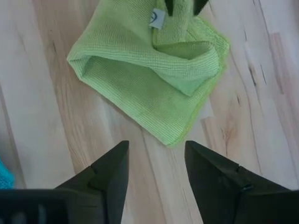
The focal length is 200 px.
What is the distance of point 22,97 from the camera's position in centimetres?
18.1

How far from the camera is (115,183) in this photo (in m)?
0.069

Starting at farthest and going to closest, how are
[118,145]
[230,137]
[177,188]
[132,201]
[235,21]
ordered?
[235,21] → [230,137] → [177,188] → [132,201] → [118,145]

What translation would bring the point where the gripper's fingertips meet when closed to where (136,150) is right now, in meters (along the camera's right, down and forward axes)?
(-0.020, 0.022, 0.105)

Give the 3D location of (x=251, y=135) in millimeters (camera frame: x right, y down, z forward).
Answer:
(135, 31, 274)

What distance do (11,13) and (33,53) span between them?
43 mm

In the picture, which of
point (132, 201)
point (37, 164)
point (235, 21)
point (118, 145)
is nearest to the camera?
point (118, 145)

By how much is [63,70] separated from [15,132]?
73 millimetres

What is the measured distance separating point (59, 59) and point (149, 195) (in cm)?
16.9

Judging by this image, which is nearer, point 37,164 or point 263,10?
point 37,164

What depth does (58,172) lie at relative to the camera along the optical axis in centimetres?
18.5

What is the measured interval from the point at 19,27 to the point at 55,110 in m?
0.086

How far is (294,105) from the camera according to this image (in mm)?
310

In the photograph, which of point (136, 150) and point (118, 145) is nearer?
point (118, 145)

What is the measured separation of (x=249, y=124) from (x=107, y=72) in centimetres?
19.8

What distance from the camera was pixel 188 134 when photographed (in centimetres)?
24.0

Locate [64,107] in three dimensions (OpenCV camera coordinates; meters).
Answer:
(-0.084, -0.004, 0.193)

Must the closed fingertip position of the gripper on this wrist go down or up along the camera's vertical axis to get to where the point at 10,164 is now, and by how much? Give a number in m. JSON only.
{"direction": "down", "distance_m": 0.027}

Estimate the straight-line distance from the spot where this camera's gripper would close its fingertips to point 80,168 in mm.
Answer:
116

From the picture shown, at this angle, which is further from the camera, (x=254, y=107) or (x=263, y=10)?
(x=263, y=10)

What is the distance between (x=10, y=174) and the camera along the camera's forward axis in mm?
165

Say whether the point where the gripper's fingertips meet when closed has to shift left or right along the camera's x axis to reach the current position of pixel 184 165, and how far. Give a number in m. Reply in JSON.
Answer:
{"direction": "right", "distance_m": 0.034}

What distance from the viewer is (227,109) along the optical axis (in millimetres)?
264

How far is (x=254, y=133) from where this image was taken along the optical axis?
277 millimetres

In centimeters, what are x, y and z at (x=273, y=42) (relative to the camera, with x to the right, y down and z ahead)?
(18.4, -10.3, 30.7)

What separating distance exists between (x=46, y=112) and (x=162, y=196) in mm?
149

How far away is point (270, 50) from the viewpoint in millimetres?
303
